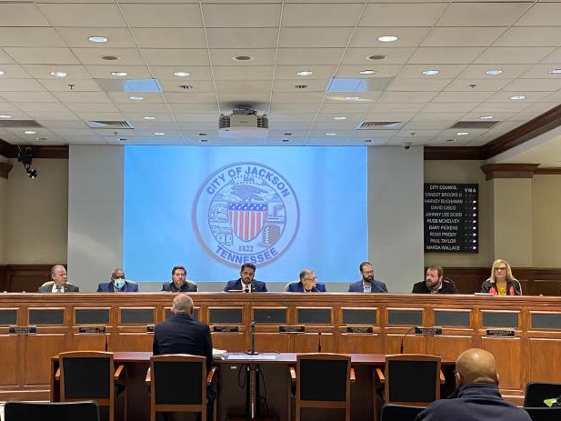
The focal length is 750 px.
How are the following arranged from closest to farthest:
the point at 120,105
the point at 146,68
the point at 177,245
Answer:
the point at 146,68, the point at 120,105, the point at 177,245

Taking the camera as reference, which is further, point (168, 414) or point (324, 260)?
point (324, 260)

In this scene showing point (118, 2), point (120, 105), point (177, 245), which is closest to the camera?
point (118, 2)

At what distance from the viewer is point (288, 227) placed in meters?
12.6

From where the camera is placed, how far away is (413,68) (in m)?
8.33

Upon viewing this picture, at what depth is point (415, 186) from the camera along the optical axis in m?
13.2

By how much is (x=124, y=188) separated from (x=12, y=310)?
4492mm

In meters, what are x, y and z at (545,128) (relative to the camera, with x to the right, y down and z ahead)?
(3.78, -1.16, 11.14)

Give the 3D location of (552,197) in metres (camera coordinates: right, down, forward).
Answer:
(5.00, -0.23, 14.36)

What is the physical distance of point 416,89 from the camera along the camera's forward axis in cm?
926

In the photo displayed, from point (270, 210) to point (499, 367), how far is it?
16.8ft

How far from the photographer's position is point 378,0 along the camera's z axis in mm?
6256

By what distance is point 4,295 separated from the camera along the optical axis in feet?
28.4

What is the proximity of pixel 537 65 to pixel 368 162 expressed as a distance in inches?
200

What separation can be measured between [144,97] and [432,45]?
3.79 meters

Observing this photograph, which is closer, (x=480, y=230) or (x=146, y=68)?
(x=146, y=68)

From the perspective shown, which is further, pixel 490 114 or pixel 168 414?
pixel 490 114

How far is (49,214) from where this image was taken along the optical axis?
1339 cm

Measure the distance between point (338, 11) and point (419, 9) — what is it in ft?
2.21

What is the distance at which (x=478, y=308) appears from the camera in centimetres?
889

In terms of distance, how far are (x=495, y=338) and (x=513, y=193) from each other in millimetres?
5405

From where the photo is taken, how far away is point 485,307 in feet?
29.2

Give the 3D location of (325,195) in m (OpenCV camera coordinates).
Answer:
(0.74, -0.26, 12.84)
